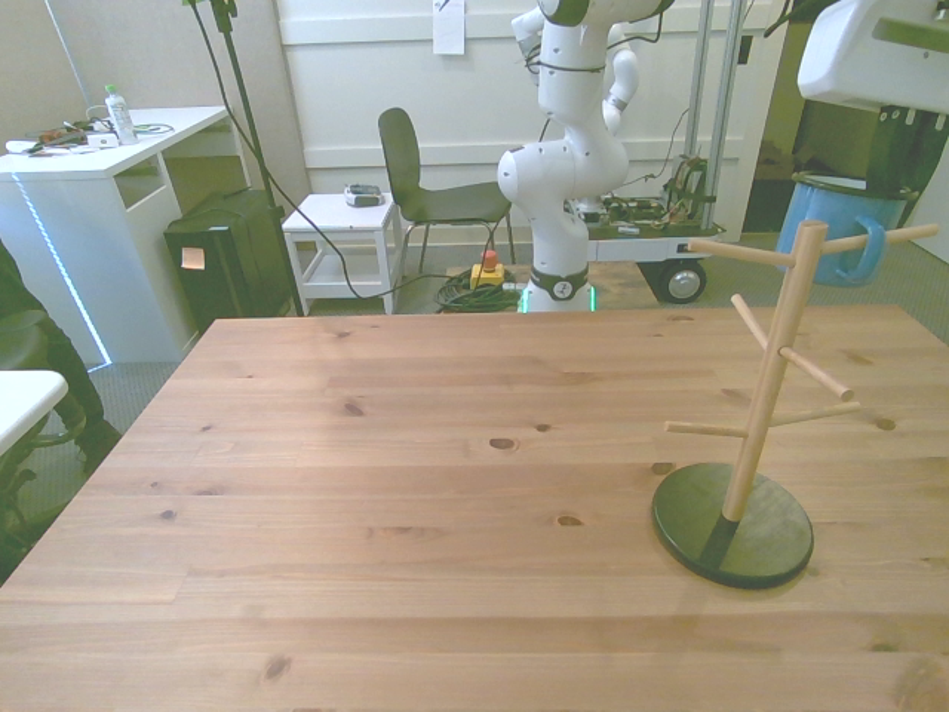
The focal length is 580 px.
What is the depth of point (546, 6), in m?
0.817
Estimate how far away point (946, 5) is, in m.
0.434
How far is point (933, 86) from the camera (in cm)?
44.8
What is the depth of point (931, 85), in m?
0.448
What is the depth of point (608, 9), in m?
0.813
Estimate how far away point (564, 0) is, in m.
0.789
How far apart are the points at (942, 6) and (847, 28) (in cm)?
7.8
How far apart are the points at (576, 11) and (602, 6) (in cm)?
4.0
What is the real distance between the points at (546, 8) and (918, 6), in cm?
50.9
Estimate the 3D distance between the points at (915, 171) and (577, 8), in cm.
50.7
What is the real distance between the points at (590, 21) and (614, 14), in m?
0.034
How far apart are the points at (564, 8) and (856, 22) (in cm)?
46.4
